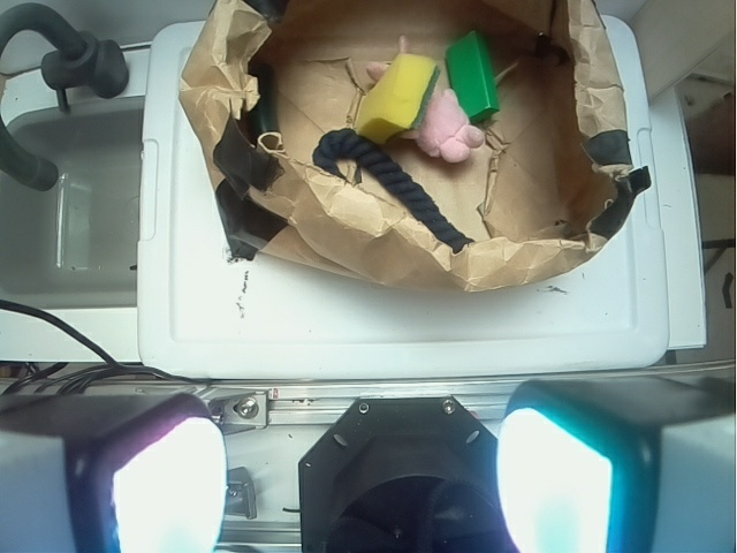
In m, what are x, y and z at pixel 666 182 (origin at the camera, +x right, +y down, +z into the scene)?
(0.260, -0.082, 0.291)

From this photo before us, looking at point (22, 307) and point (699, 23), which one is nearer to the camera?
point (699, 23)

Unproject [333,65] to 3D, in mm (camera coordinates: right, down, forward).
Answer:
(-14, -176, 302)

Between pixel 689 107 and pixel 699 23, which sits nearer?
pixel 699 23

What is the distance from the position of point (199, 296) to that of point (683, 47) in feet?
1.366

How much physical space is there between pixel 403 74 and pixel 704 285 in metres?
0.293

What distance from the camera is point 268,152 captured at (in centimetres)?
17.3

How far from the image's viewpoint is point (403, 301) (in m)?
0.290

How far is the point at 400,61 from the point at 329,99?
81mm

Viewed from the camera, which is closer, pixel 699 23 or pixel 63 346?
pixel 699 23

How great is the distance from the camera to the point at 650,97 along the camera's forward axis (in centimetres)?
29.4

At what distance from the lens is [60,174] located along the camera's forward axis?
0.322m

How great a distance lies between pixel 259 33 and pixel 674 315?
36.3 centimetres

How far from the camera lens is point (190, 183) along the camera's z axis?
303mm

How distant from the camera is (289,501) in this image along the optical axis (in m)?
0.286

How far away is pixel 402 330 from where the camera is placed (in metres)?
0.289

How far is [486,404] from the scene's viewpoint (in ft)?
0.933

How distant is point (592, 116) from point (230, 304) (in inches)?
10.51

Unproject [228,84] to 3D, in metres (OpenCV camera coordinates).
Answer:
(-0.067, -0.109, 0.205)

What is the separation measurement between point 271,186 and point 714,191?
365mm

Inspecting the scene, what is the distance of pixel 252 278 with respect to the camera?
29.5 centimetres
